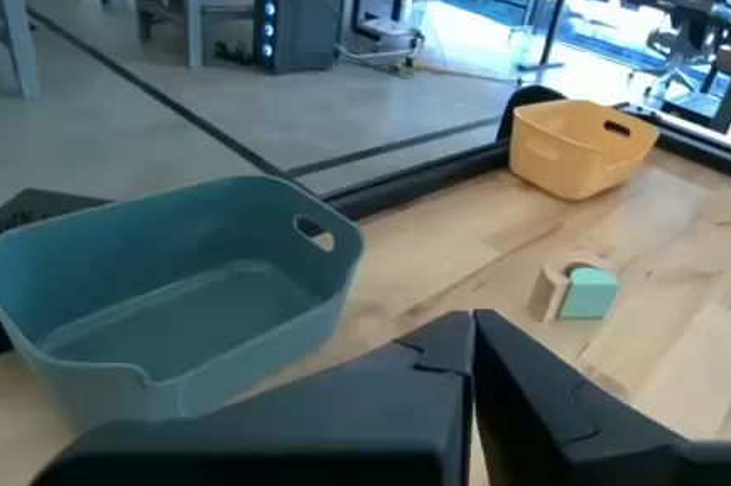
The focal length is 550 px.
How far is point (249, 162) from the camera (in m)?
2.266
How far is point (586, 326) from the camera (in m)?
0.358
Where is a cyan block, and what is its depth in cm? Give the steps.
Pixel: (595, 286)
Opposite edges: (584, 318), (597, 269)
Span in pixels = √((597 − 584)² + (318 − 269)²) = 51 px
Actual span ≈ 3.4 cm
Depth = focal length × actual span ÷ span in pixels = 550 × 3.4 ÷ 51 = 36.7 cm
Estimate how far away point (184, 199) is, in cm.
29.8
